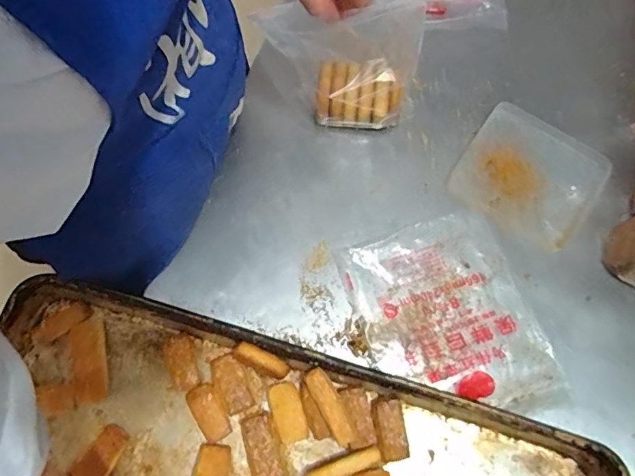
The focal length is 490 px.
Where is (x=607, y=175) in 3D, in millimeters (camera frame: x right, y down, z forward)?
(321, -69, 563)

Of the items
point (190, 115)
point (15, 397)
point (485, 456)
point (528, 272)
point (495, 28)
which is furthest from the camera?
point (495, 28)

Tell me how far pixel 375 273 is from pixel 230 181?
0.193 metres

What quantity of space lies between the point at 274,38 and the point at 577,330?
0.427m

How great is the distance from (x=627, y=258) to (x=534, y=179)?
0.399 feet

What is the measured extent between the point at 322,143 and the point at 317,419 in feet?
1.015

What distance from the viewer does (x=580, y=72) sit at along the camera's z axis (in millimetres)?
635

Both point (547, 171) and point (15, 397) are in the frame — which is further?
point (547, 171)

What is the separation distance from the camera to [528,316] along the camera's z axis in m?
0.524

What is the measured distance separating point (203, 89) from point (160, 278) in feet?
0.691

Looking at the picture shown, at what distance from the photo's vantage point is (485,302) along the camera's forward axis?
20.76 inches

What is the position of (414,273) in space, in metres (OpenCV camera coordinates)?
(0.104, 0.038, 0.538)

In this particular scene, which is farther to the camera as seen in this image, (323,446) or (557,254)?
(557,254)

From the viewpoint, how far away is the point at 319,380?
0.465 meters

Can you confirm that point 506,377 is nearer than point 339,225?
Yes

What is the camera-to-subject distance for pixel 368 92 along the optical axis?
545 mm

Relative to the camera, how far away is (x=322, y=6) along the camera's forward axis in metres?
0.398

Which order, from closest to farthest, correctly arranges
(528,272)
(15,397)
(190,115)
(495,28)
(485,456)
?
(15,397)
(190,115)
(485,456)
(528,272)
(495,28)

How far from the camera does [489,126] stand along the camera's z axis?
22.79 inches

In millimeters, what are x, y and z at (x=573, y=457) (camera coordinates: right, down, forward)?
(241, 207, 481)

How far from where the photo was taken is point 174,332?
50.6 centimetres

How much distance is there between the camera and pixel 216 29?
425 millimetres

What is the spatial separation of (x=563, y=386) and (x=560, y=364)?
2.2cm
